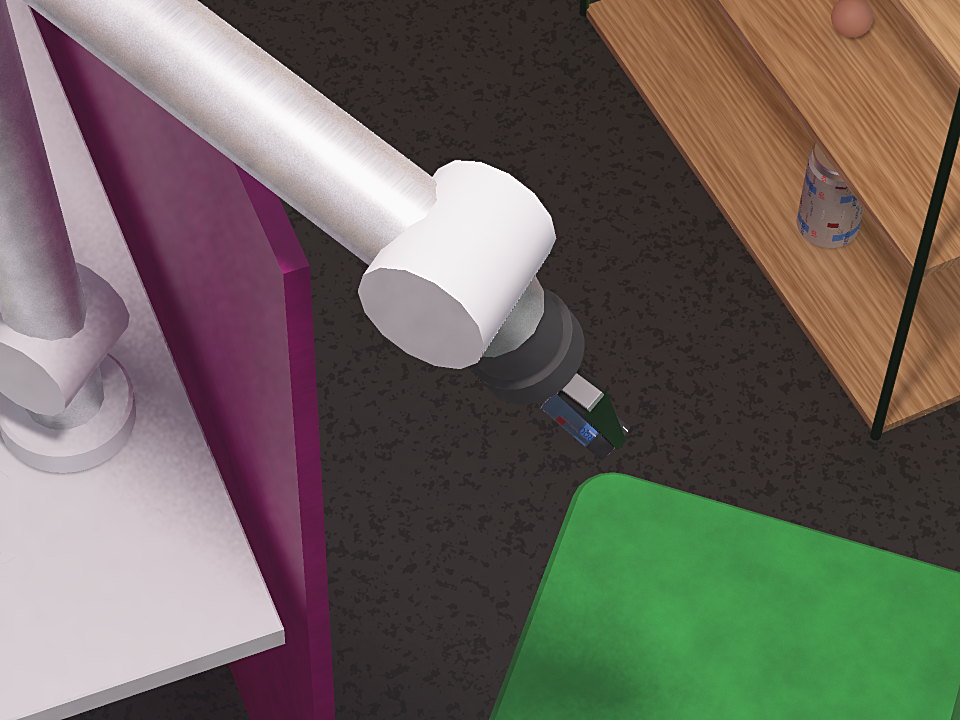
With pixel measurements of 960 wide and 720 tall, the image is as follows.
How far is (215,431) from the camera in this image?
246.4cm

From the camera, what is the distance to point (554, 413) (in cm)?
195.6

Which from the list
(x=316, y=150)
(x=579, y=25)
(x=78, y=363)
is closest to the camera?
(x=316, y=150)

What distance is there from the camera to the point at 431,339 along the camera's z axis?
173.7 cm

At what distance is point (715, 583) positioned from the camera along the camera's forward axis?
2.51 m

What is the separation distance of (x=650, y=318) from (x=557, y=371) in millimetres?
1442

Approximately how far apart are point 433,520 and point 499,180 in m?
1.39

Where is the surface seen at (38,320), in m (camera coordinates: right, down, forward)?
(-0.374, -0.033, 2.218)

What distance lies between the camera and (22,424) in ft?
7.72

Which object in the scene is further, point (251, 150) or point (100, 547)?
point (100, 547)

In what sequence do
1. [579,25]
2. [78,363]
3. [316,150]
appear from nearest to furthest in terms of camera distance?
1. [316,150]
2. [78,363]
3. [579,25]

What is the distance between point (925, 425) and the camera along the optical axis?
3.18 metres

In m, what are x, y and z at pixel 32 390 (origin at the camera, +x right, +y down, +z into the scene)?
(-0.388, 0.026, 2.273)

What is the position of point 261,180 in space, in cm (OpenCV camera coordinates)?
(-14.8, -12.1, 177.1)

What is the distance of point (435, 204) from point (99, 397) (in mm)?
714

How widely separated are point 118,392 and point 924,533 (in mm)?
1125

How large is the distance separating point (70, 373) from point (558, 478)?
98.7 centimetres

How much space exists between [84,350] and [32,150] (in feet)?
0.81

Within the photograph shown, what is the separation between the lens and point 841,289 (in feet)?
10.74

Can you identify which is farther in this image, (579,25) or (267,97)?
(579,25)

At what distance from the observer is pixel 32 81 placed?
2.63m

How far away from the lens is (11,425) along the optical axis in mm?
2352

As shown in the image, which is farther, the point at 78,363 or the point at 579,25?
the point at 579,25
